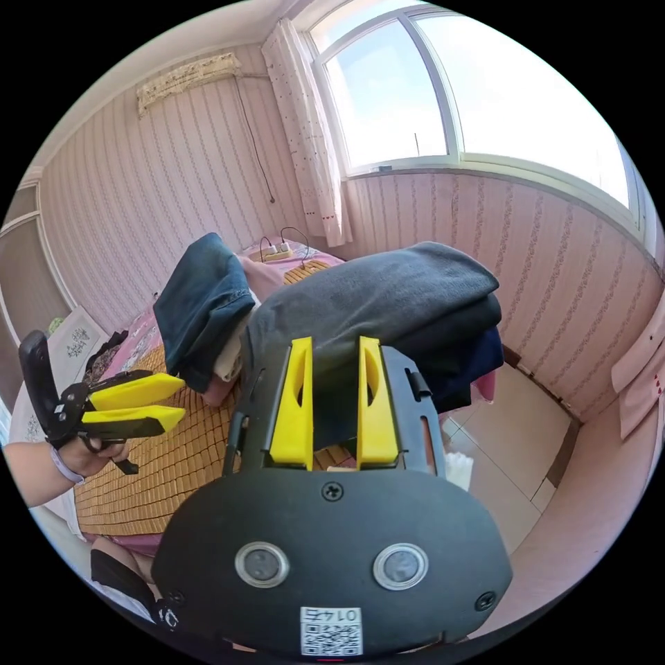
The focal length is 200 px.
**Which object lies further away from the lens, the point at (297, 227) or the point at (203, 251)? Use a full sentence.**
Of the point at (297, 227) and the point at (203, 251), the one with the larger depth is the point at (297, 227).

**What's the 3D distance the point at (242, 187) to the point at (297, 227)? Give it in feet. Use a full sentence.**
As the crow flies, the point at (242, 187) to the point at (297, 227) is 2.3 feet.

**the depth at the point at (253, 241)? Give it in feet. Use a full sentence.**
The z-distance from the camera to the point at (253, 241) is 5.6 feet.

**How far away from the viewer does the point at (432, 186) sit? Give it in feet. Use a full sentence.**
The point at (432, 186) appears at a camera distance of 2.6 feet.

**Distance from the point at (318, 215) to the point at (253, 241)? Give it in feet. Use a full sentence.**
In the real scene, the point at (253, 241) and the point at (318, 215) are separated by 2.3 feet, point to point.

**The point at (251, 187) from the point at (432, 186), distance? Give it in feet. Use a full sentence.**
The point at (251, 187) and the point at (432, 186) sit about 5.1 feet from each other.

